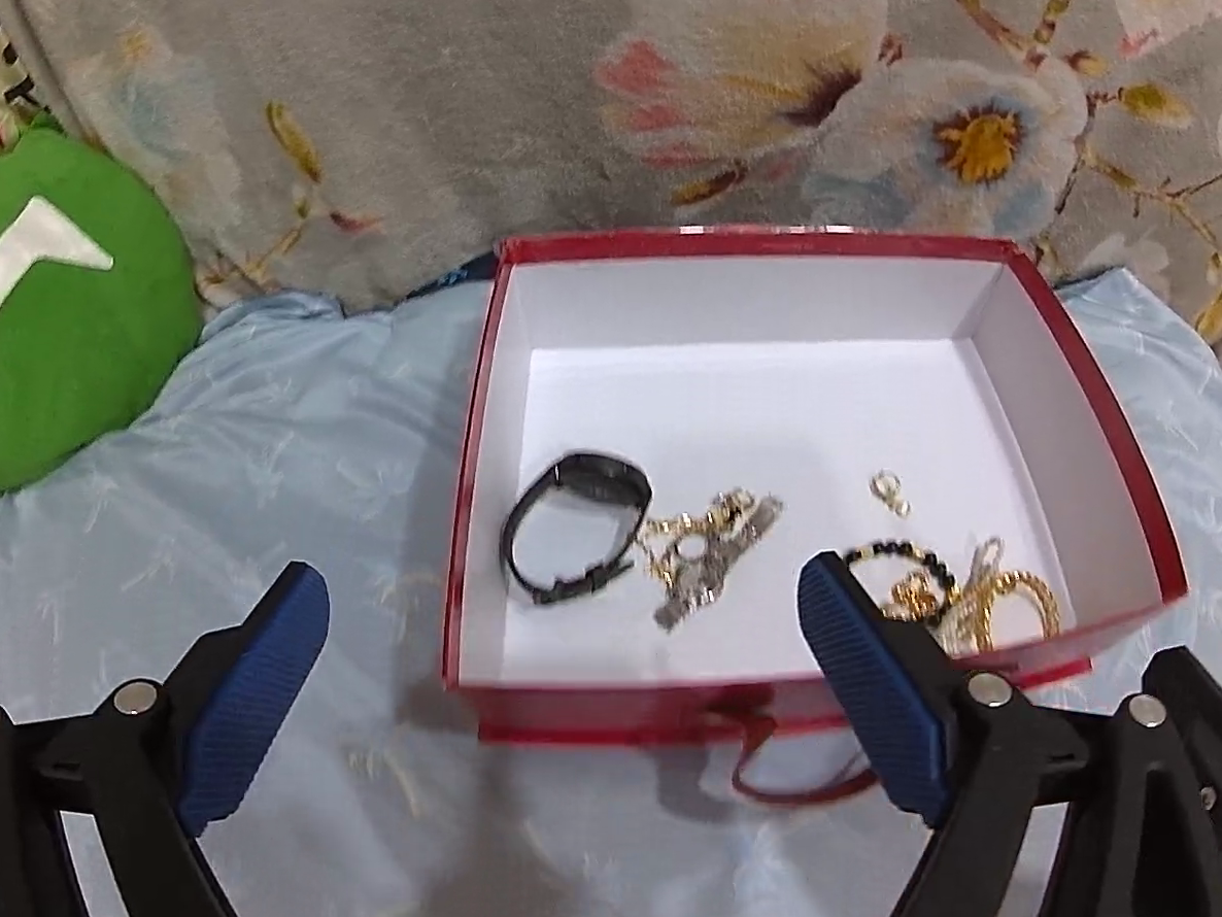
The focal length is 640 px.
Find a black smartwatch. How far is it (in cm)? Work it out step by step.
Location: (596, 478)
Endpoints: (516, 581), (642, 471)
Size in the image = sqrt((642 - 516)^2 + (581 - 471)^2) = 167 px
True size: about 8.4 cm
Depth = focal length * true size / size in the image = 640 * 8.4 / 167 = 32.2 cm
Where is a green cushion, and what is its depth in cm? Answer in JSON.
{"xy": [69, 343], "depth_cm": 40.2}
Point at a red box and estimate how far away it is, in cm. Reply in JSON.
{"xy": [790, 367], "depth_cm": 38.4}
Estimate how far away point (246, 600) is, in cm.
31.3
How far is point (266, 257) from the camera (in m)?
0.492
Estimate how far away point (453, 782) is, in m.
0.238
